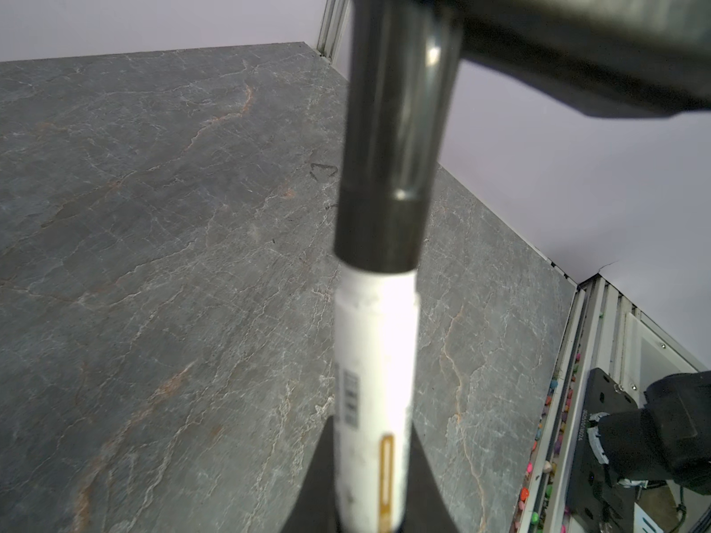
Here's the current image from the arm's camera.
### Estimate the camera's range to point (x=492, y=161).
565 millimetres

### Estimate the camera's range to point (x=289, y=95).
506 millimetres

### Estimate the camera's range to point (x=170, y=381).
245 millimetres

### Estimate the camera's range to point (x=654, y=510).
335 millimetres

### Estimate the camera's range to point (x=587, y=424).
356 millimetres

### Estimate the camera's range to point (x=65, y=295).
250 millimetres

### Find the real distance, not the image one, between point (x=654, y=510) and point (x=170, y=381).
523 millimetres

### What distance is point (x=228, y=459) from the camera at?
232 millimetres

